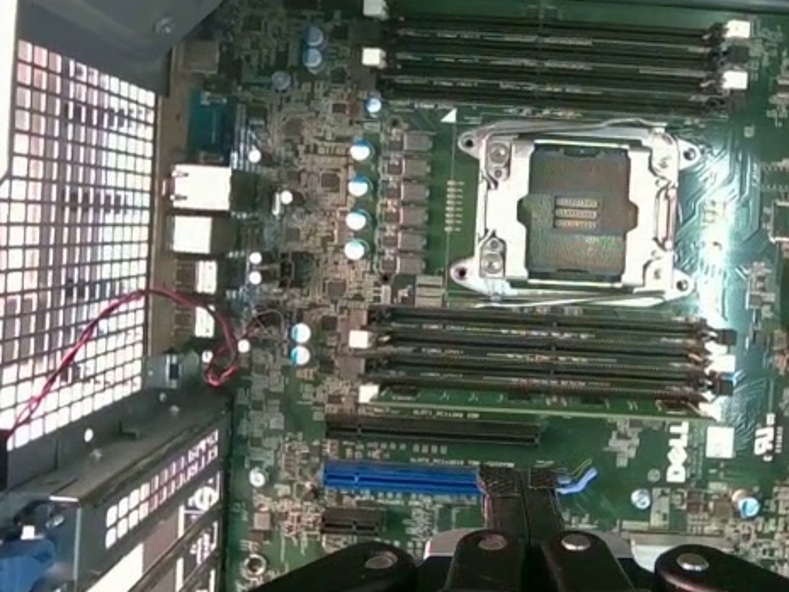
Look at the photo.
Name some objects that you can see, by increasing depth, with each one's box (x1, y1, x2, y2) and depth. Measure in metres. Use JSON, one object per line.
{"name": "black memory slot", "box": [325, 413, 542, 446], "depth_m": 0.278}
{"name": "blue expansion slot", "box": [323, 461, 481, 497], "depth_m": 0.280}
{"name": "black memory slot", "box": [388, 14, 723, 46], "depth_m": 0.283}
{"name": "black memory slot", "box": [381, 61, 719, 92], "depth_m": 0.283}
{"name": "black memory slot", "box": [369, 305, 711, 339], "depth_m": 0.284}
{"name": "black memory slot", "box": [381, 83, 729, 117], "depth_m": 0.284}
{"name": "black memory slot", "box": [386, 36, 723, 68], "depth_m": 0.285}
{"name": "silver CPU socket", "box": [451, 121, 701, 299], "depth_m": 0.285}
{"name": "black memory slot", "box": [377, 328, 706, 364], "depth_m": 0.285}
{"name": "black memory slot", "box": [366, 350, 709, 386], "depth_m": 0.286}
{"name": "black memory slot", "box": [367, 373, 706, 407], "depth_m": 0.286}

